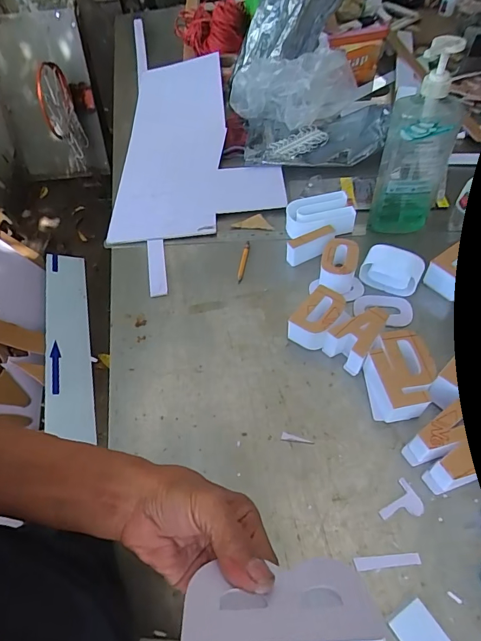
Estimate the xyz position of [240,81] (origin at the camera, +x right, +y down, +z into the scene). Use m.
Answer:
(-0.001, -0.523, 0.891)

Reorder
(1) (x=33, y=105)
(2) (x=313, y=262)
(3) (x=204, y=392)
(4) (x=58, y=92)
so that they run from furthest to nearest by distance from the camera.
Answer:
1. (1) (x=33, y=105)
2. (4) (x=58, y=92)
3. (2) (x=313, y=262)
4. (3) (x=204, y=392)

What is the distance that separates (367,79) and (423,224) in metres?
0.602

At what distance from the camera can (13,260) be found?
1.611 meters

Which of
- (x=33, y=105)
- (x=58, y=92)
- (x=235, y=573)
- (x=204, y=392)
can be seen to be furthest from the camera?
(x=33, y=105)

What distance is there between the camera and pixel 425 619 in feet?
1.269

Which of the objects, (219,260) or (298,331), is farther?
(219,260)

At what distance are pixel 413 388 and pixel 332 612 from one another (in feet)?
1.025

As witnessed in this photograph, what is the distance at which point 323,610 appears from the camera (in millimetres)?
229

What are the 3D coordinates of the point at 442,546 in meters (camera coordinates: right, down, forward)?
(0.211, 0.237, 0.427)

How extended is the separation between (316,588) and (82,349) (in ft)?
4.678

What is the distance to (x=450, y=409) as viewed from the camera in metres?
0.470

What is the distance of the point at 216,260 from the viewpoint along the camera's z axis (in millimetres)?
696

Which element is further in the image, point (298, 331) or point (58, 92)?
point (58, 92)

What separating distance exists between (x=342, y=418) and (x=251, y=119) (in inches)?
26.90

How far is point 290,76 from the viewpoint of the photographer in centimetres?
84.1

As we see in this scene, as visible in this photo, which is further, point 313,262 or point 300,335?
point 313,262

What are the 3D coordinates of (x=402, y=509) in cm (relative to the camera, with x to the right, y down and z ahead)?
(17.8, 20.8, 44.9)

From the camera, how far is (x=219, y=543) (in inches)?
10.03

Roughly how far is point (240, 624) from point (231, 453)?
10.97 inches

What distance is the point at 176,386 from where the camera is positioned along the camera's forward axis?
55.9cm

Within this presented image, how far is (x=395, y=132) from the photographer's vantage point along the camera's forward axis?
1.924 feet

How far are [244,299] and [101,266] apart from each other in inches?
53.70
